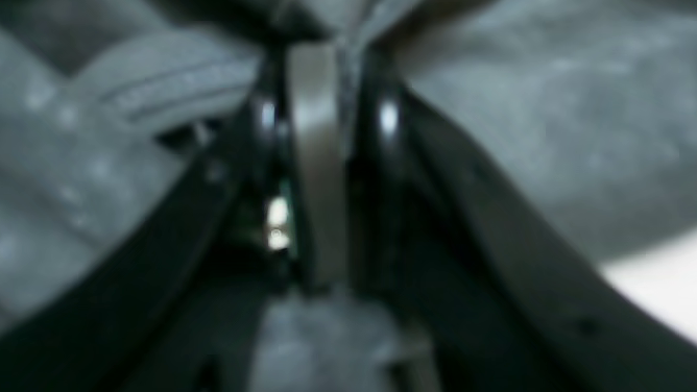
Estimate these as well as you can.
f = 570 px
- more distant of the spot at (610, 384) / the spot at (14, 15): The spot at (14, 15).
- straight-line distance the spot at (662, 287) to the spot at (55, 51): 133 millimeters.
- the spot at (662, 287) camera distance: 118 millimeters.
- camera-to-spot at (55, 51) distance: 115 millimeters.
